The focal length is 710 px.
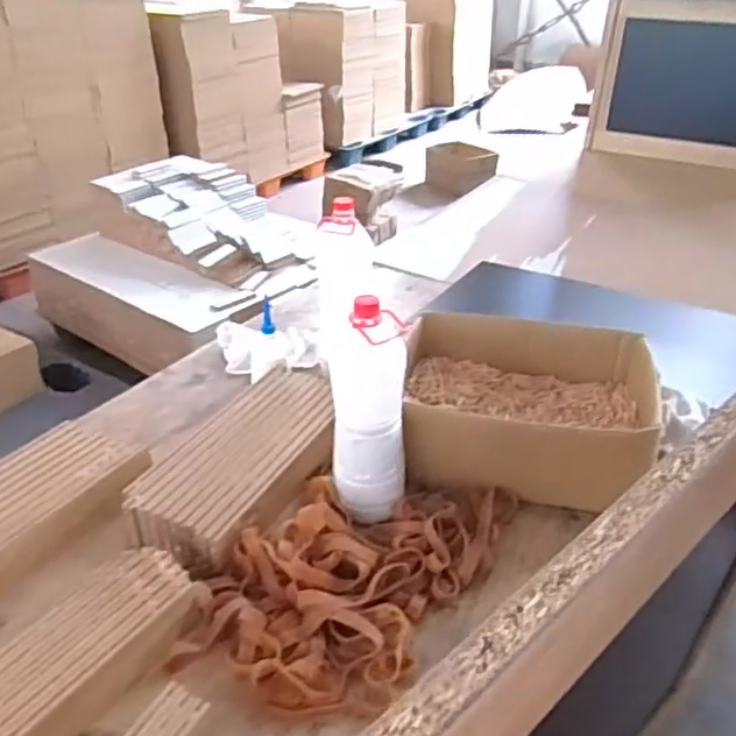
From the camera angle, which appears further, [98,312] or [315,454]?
[98,312]

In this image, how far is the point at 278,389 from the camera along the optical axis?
108.0 cm

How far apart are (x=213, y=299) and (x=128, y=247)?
43.7cm

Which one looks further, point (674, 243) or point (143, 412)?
point (674, 243)

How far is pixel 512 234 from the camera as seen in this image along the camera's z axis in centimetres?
165.2

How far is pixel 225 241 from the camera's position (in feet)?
8.130

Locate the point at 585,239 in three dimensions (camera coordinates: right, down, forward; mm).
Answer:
(569, -337, 1869)

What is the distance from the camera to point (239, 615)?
754mm

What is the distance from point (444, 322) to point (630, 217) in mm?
939

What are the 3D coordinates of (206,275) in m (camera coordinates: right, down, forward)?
(-0.540, -0.310, 2.389)

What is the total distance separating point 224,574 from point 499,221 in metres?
1.145

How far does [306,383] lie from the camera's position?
1.088 metres

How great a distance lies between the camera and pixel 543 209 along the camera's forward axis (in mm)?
1736

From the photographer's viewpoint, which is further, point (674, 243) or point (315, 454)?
point (674, 243)

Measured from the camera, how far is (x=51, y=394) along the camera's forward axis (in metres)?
2.227

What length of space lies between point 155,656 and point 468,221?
126.3cm

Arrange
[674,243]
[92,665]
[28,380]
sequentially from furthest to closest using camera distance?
[28,380]
[674,243]
[92,665]

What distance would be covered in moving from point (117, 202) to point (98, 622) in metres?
2.138

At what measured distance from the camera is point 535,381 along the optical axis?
107.9 cm

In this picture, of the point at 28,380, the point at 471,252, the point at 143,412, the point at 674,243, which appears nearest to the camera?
the point at 143,412

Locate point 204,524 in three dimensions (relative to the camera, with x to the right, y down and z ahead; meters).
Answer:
(-0.191, 0.183, 0.833)

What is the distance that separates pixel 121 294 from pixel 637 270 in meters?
1.632

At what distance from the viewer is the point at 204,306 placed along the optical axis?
2.290m
